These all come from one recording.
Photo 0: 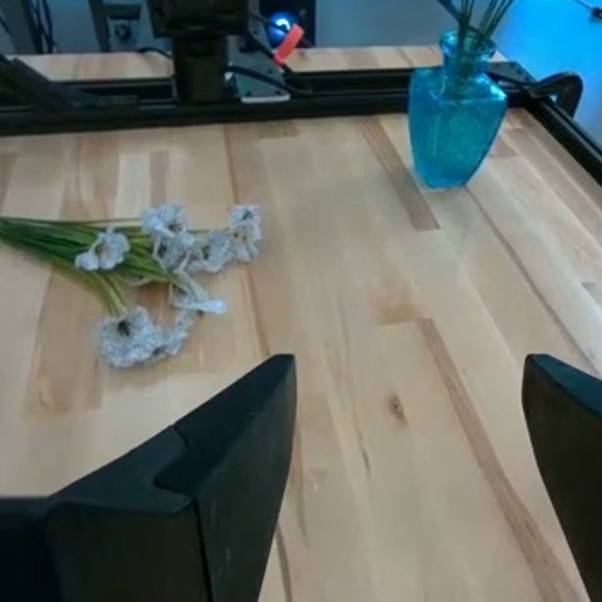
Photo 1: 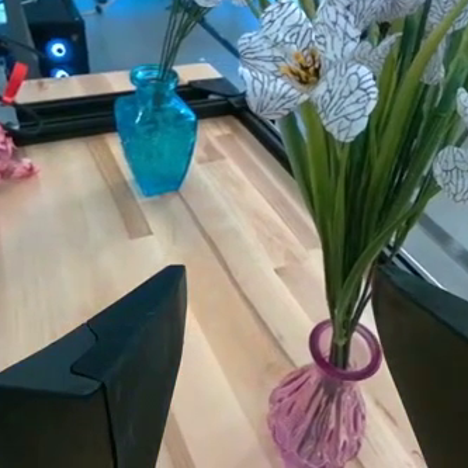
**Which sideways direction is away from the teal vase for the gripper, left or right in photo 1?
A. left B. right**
B.

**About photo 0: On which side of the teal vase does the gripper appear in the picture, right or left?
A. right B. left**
B.

